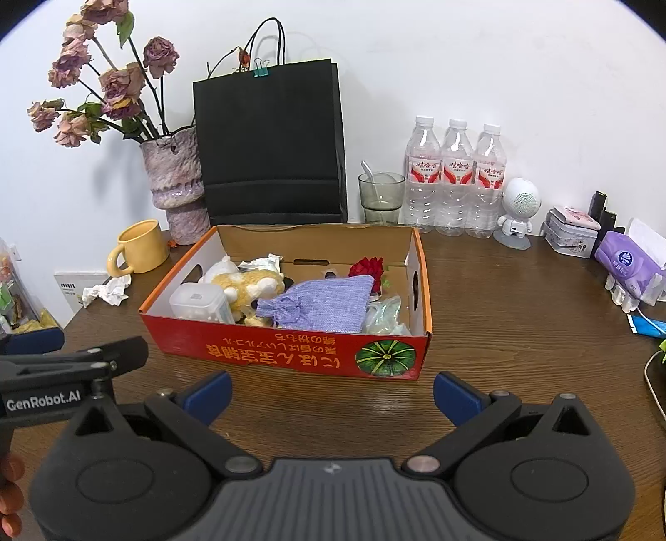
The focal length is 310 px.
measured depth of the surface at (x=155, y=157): 47.0 centimeters
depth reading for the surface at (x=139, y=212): 69.7 centimeters
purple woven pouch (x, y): (x=320, y=306)
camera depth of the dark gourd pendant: No dark gourd pendant in this image
